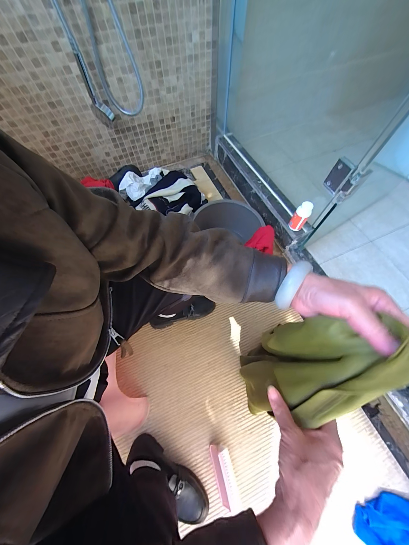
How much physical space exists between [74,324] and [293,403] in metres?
0.29

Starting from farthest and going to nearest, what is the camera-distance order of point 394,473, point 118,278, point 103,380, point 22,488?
point 394,473 > point 103,380 > point 118,278 > point 22,488

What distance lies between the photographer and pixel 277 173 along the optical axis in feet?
3.48

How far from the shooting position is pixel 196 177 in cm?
109.7

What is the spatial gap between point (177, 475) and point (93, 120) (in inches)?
62.80

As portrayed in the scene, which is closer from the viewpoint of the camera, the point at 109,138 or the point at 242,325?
the point at 242,325

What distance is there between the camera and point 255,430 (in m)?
0.56

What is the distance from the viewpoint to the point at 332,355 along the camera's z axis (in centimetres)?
20.8

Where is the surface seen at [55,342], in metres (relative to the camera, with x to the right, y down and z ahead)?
(-0.148, 0.069, 0.190)

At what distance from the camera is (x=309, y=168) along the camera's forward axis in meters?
1.07

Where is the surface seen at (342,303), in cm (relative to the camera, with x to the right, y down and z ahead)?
(13.5, 3.0, 18.8)

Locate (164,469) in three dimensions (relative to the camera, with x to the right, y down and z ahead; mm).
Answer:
(-93, 457, 445)

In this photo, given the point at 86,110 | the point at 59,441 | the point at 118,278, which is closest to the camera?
the point at 59,441

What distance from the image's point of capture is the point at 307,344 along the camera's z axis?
0.24 metres

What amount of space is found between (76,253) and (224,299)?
175 mm

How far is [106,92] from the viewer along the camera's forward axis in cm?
103.5

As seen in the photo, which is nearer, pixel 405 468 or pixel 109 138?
pixel 405 468

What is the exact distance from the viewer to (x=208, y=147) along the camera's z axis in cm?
122.2

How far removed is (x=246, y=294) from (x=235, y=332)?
1.541 feet

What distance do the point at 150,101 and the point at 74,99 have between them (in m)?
0.41

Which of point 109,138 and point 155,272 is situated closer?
point 155,272

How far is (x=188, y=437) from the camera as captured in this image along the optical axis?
54.9 centimetres

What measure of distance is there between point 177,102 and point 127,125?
34.6 centimetres
